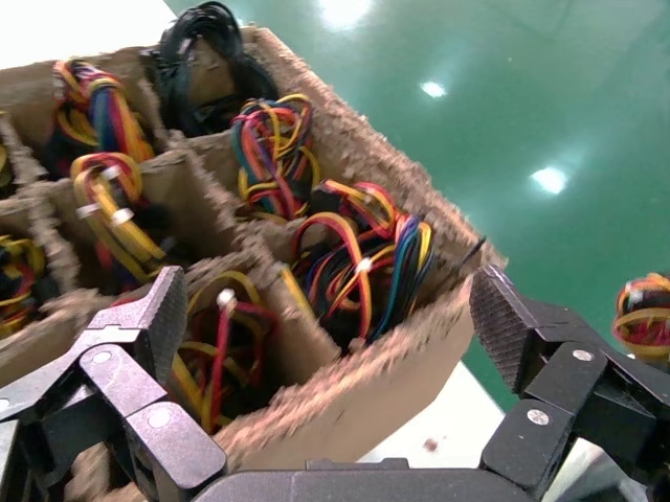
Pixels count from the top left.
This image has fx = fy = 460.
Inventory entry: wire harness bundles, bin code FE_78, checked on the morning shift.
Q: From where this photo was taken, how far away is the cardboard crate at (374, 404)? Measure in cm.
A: I'd say 22.6 cm.
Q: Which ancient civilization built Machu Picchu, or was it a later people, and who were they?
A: Machu Picchu was built by the Inca in the 15th century, so it isn't truly ancient.
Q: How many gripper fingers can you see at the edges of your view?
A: Two fingers
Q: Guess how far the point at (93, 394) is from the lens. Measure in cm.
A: It's about 9.0 cm away.
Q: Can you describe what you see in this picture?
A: An open gripper is over a divided cardboard box filled with bundles of colourful wires, with a shiny green surface in the background.
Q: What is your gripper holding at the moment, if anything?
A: Your gripper isn't holding anything; its jaws are open.
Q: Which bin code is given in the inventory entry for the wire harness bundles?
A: FE_78
